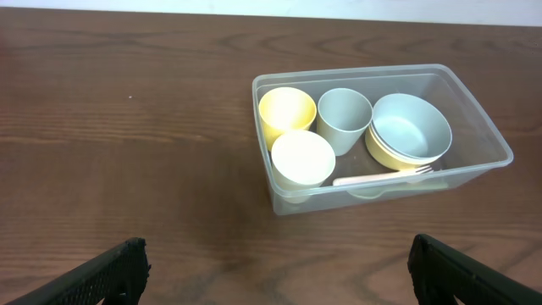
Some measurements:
Is the yellow cup at 286,107 less than 770 mm away from the gripper tips or not? (yes/no)
Yes

How far forward of the tool tip is the container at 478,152, along the tool axis?
Approximately 274 mm

Does the container lie left or right of the jaws?
Right

